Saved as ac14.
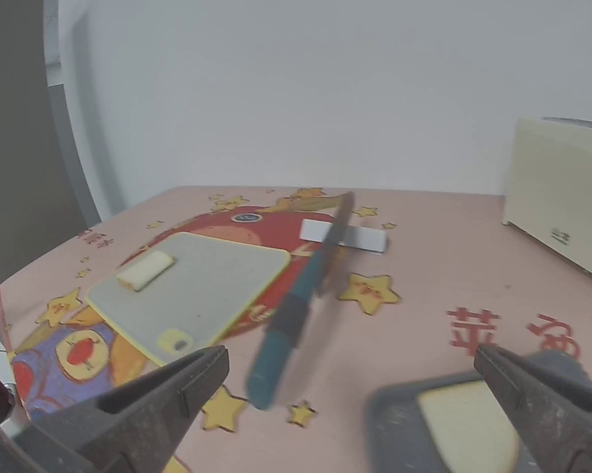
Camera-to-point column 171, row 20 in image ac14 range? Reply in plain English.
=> About 23.6 inches.
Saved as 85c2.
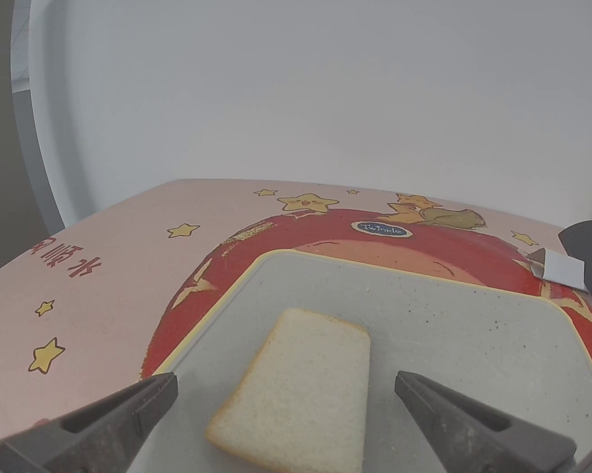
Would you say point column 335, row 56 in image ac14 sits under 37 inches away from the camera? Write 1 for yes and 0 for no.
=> 1
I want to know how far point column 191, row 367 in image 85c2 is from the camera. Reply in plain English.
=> The depth is 3.9 inches.
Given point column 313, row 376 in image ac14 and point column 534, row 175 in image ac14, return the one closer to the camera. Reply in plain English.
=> The nearer one is point column 313, row 376 in image ac14.
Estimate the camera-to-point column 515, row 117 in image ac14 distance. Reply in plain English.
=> 12.6 inches from the camera.
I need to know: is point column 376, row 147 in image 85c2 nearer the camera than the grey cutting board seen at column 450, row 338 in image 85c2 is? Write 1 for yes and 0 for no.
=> 0
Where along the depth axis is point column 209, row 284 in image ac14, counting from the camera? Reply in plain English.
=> It's 12.5 inches away.
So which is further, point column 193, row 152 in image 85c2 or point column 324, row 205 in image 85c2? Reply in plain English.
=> Point column 193, row 152 in image 85c2, I'd say.
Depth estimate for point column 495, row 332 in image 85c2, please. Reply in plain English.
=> It's about 4.5 inches away.
